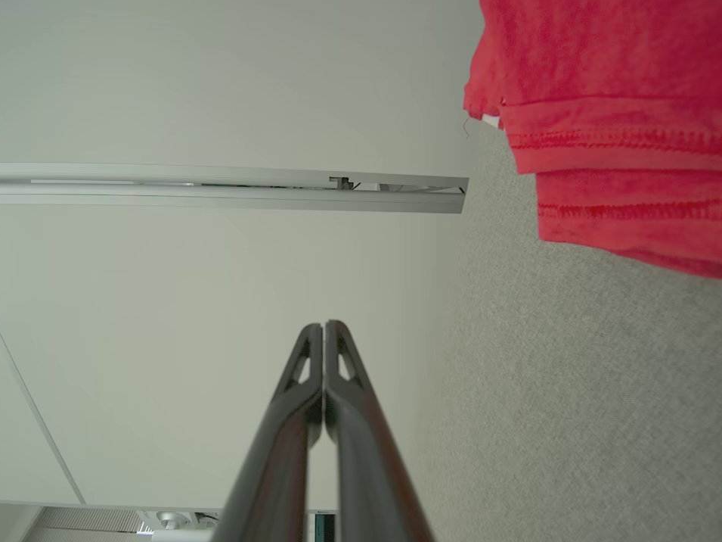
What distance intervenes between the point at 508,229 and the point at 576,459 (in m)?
0.155

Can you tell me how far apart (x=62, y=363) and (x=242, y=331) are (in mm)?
450

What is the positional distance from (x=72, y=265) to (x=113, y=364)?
0.830ft

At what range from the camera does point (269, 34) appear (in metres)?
0.593

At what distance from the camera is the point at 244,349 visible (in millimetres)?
821

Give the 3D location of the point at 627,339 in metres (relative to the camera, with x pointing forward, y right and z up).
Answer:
(0.172, 0.116, -0.030)

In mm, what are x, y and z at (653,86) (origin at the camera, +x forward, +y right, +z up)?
(133, 96, 60)

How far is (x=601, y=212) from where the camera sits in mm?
151

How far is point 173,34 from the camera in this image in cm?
58.1

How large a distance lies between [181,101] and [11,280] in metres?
0.539

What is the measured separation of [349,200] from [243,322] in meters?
0.350

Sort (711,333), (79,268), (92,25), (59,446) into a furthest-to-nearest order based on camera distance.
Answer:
(59,446), (79,268), (92,25), (711,333)

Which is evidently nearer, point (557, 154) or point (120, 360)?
point (557, 154)

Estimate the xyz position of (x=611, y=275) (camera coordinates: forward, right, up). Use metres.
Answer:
(0.184, 0.116, -0.003)

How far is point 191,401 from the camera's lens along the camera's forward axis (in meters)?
0.866

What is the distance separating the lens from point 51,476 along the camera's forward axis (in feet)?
3.054

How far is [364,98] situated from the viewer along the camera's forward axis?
2.100 feet

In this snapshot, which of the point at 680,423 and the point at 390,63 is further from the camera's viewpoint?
the point at 390,63

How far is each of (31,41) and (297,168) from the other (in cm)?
47.8

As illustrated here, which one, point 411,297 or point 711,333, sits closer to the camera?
point 711,333

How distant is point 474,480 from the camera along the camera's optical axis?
305 mm

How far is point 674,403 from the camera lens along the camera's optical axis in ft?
0.483

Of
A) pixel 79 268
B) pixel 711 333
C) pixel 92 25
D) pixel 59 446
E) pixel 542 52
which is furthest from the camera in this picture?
pixel 59 446
